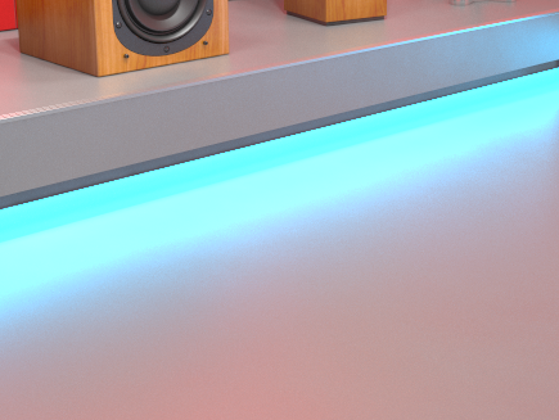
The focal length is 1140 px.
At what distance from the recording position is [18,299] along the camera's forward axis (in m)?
2.08

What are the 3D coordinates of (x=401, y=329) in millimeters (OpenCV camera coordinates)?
(204, 199, 1915)

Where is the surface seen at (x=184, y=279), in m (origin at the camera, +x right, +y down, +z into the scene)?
(-0.17, 0.12, 2.14)

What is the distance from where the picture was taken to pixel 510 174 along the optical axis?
2.66 metres

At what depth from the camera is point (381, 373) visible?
1778 millimetres

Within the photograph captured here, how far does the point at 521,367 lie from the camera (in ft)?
5.82

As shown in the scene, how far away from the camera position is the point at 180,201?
8.33 feet

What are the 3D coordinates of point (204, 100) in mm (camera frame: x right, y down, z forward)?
(-163, -241, 2542)

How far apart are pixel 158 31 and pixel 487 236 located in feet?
2.96

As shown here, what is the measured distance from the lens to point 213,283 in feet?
6.95

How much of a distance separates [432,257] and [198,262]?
0.44m

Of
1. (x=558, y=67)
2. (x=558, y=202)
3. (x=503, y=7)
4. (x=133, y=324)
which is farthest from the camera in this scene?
(x=558, y=67)

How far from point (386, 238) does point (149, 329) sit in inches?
22.3

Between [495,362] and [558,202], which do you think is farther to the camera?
[558,202]

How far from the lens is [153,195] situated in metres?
2.58

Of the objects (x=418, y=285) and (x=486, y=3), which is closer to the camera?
(x=418, y=285)

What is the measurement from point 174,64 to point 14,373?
1.04m

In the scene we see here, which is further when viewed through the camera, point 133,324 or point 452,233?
point 452,233

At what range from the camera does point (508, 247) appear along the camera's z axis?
2.23 meters

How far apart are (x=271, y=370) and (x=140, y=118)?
83 centimetres

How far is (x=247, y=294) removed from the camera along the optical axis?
81.3 inches

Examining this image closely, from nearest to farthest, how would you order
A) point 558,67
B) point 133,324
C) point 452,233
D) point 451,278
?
point 133,324, point 451,278, point 452,233, point 558,67

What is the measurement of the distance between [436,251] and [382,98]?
771 mm
